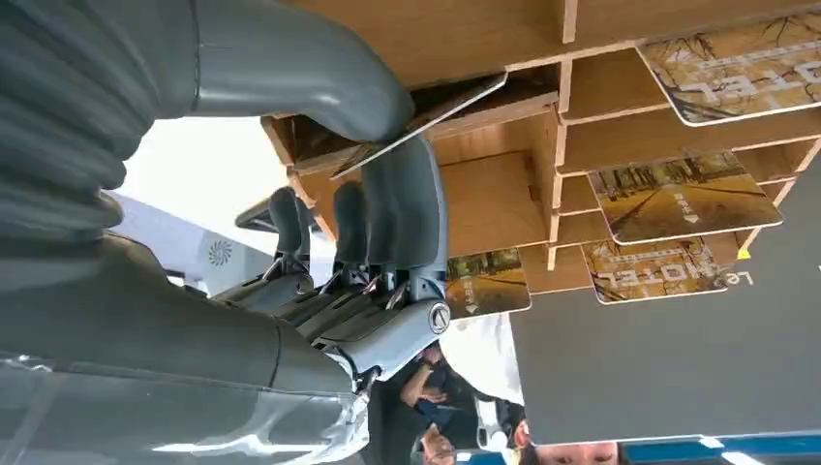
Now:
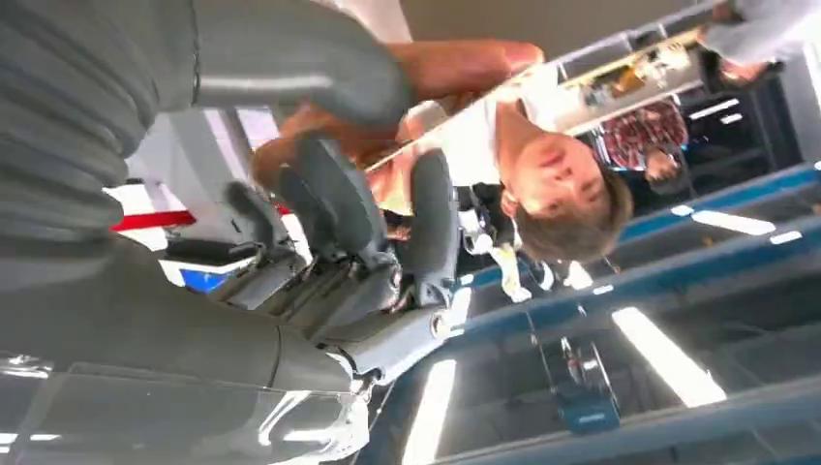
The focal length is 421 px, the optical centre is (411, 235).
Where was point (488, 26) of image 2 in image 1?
[585, 387]
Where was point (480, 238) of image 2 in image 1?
[496, 439]
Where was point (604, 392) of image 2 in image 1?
out of view
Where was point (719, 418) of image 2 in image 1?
out of view
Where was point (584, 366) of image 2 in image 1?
out of view
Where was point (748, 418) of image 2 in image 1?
out of view
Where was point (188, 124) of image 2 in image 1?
[258, 262]
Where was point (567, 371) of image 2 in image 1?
out of view
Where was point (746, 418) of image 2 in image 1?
out of view
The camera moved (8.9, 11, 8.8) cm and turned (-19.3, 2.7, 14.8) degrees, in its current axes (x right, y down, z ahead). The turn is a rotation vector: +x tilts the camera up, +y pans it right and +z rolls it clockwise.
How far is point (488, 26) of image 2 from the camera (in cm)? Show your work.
In image 1: (585, 387)
Lens distortion: small
Without the rotation = (585, 387) rotated by (19.3, -2.7, -14.8) degrees = (569, 196)
Disparity in y = 196 - 26 = 170 px
Pixels from centre = 196 - 235 = -39 px
Depth = (focal length · move down - pixels from centre · move ahead) / disparity = (421 · 11 - (-39) · 8.8) / 170 = (4631 - (-343.2)) / 170 = 4974.2 / 170 = 29.3 cm
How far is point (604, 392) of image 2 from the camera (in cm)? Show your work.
In image 1: out of view, so can't triangulate
Depth ≈ 197.6 cm
